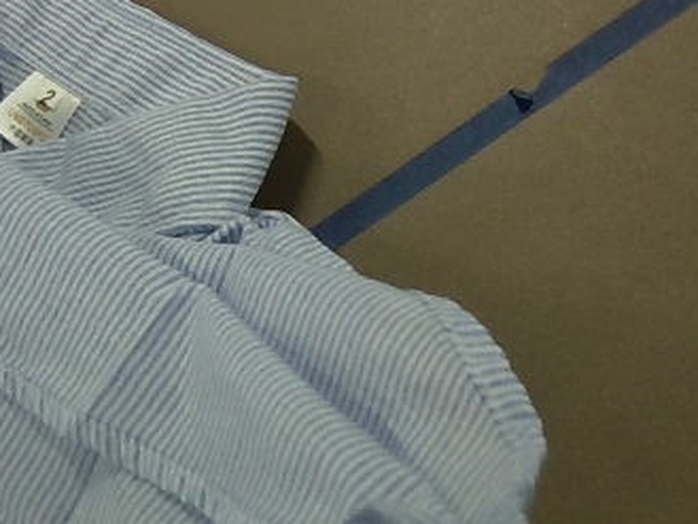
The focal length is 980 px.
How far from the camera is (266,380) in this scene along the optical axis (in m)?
0.19

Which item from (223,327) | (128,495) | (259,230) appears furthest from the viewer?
(259,230)

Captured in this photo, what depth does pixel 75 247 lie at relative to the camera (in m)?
0.25

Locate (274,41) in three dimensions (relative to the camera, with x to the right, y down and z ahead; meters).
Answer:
(-0.022, -0.066, 0.297)

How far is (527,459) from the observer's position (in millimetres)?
168

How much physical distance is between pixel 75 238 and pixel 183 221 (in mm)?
34

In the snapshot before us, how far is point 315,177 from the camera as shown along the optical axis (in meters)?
0.27

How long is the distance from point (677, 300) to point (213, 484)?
0.12m

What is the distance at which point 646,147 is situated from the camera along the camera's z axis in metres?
0.25

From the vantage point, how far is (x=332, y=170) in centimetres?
27.3

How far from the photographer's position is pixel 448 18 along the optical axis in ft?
0.92

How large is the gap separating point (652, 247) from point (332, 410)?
0.10 m

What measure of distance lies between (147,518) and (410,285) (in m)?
0.09

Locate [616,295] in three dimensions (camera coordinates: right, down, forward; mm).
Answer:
(64, 8, 236)

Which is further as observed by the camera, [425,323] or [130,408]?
[130,408]

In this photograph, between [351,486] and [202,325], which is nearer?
[351,486]

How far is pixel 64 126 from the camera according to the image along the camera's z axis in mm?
309

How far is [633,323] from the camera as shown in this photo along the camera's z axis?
23.3 cm

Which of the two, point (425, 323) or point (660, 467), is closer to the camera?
point (425, 323)

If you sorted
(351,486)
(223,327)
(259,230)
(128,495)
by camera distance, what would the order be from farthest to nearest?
(259,230), (128,495), (223,327), (351,486)

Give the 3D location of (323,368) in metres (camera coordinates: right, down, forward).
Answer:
(-0.005, 0.021, 0.194)

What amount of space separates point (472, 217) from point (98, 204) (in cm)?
11.2

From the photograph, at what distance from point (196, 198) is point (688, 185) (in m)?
0.13
